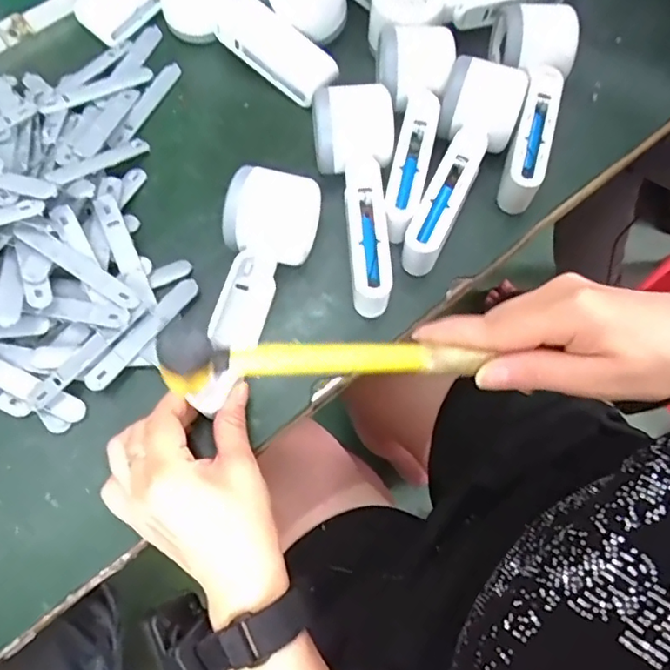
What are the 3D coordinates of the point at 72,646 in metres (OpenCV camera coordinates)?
(-0.228, 0.272, 0.496)

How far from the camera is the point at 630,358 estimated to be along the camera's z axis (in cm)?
26.4

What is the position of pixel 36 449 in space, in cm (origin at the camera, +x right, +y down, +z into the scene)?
(-18.9, 7.3, 36.1)

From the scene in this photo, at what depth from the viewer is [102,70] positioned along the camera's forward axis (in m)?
0.470

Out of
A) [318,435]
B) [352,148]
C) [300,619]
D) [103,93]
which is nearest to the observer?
[300,619]

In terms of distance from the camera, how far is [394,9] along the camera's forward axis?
436 millimetres

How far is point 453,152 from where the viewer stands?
1.307 ft

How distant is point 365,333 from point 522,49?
0.244 m

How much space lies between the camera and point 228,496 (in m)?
0.302

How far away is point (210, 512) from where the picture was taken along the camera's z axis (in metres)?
0.299

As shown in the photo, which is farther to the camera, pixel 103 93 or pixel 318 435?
pixel 318 435

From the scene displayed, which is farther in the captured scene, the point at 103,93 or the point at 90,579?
the point at 103,93

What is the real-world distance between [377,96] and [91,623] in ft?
1.704

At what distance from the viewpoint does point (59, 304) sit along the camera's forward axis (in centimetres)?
37.6

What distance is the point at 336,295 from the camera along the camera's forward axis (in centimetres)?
39.8

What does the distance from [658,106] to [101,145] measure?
459mm

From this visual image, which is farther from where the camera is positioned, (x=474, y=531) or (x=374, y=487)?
(x=374, y=487)

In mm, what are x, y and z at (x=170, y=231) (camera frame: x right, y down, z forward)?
(-123, -78, 429)

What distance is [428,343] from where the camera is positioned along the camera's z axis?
301 mm

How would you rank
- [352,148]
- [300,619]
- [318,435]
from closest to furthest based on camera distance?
[300,619], [352,148], [318,435]

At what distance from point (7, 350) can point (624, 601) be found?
1.214 feet

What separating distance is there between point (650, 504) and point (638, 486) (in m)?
0.011

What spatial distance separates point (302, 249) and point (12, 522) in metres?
0.248
